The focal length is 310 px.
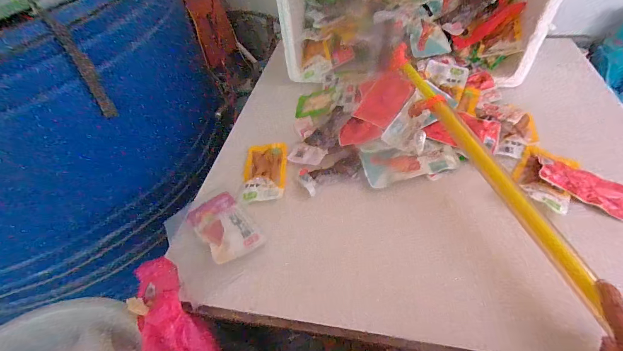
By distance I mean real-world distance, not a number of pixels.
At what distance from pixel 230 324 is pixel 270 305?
0.194 ft

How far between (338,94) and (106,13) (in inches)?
18.59

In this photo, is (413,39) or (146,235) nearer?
(413,39)

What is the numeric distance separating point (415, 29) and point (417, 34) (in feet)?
0.05

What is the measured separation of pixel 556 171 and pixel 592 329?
0.23 meters

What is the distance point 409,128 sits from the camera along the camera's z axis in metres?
0.55

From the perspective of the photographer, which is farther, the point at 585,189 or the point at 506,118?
the point at 506,118

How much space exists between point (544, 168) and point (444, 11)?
0.39 m

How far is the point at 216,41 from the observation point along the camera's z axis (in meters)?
0.96

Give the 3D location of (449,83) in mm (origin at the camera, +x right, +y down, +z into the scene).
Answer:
(275, -183, 607)

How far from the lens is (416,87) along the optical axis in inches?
22.42

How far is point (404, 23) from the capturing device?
0.63 m

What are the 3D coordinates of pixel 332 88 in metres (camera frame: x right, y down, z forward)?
(0.046, -0.195, 0.686)

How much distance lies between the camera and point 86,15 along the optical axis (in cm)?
54.5

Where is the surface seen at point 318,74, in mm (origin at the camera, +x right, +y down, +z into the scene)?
(16, -237, 713)

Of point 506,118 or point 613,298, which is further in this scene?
point 506,118

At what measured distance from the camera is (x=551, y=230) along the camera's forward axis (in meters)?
0.38

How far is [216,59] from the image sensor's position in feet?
3.18

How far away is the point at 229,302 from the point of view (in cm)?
41.8

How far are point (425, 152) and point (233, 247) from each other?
36.3 centimetres

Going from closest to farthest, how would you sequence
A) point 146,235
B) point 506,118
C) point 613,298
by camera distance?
point 613,298
point 506,118
point 146,235

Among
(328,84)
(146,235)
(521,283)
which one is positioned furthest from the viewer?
(146,235)

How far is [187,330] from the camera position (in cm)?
40.1
